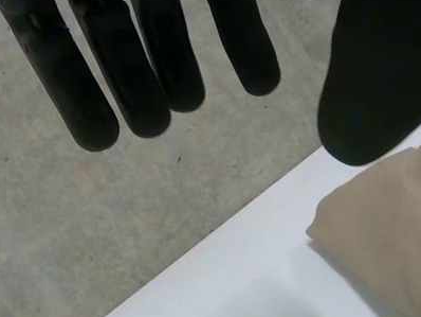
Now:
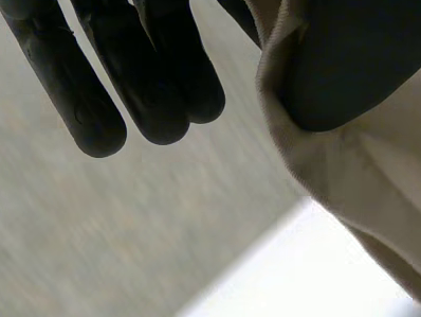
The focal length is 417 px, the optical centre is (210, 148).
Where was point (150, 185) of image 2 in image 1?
hidden
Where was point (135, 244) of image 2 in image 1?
[100, 172]
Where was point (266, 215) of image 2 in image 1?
[289, 150]
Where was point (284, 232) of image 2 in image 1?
[315, 169]
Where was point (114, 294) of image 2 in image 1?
[66, 241]
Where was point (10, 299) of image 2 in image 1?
out of view
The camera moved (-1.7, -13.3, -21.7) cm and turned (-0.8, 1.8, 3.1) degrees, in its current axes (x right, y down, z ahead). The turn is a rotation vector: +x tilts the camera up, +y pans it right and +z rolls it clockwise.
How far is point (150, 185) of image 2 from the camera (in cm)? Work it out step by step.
In image 1: hidden, so can't triangulate
Depth ≈ 70.0 cm
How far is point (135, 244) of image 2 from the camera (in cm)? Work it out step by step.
In image 1: (100, 172)
Lens distortion: small
Corrected for the turn = (100, 172) rotated by (0.8, -1.8, -3.1) degrees = (87, 173)
Parallax in y = 173 − 244 = -71 px
Pixels from centre = 173 − 148 = 25 px
Depth = (focal length × move down − pixels from centre × move ahead) / parallax = (417 × (-13.3) − 25 × (-21.7)) / (-71) = (-5546.1 − (-542.5)) / (-71) = -5003.6 / (-71) = 70.5 cm
